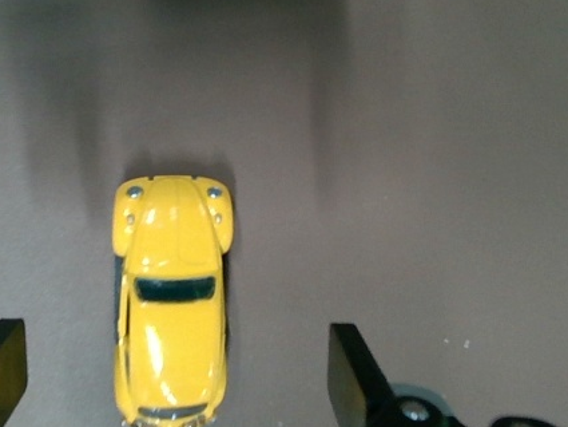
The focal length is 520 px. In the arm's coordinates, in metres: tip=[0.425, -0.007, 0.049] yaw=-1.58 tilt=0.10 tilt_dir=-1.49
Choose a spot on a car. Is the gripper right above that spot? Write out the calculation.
Car: at (173, 224)
Where the gripper would land: (178, 294)
Error right in the picture: about -0.001 m
Error up in the picture: about 0.025 m
Picture right, in the arm's axes = (cos(yaw), sin(yaw)) = (cos(-1.58), sin(-1.58)) = (-0.009, -1.000)
Picture up, in the arm's axes = (-sin(yaw), cos(yaw)) = (1.000, -0.009)
Move = error right * picture right + error up * picture up = -0.001 * (-0.009, -1.000) + 0.025 * (1.000, -0.009) = (0.025, 0.001) m
New position = tip + move = (0.425, -0.007) + (0.025, 0.001) = (0.450, -0.006) m
Distance to move = sqrt(0.025^2 + 0.001^2) = 0.025 m
Lined up (within 0.02 m)? 0.025 >= 0.02, so no
